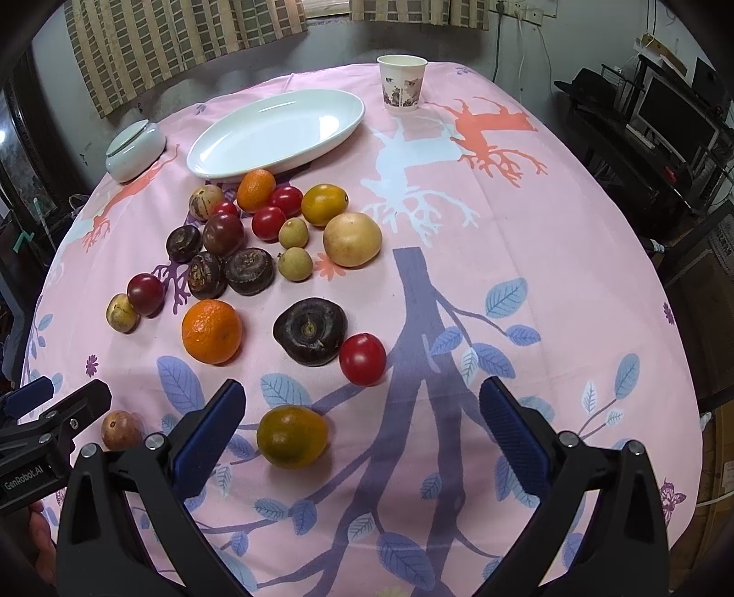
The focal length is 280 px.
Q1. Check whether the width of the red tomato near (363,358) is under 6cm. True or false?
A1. True

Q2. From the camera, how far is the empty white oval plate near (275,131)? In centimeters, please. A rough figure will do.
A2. Approx. 35cm

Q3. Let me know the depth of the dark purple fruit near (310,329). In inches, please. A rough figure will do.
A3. Approx. 7in

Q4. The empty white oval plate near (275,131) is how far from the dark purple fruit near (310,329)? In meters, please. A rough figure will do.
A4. Approx. 0.33m

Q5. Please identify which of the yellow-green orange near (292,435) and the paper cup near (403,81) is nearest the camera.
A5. The yellow-green orange

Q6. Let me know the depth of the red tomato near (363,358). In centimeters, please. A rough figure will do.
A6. Approx. 17cm

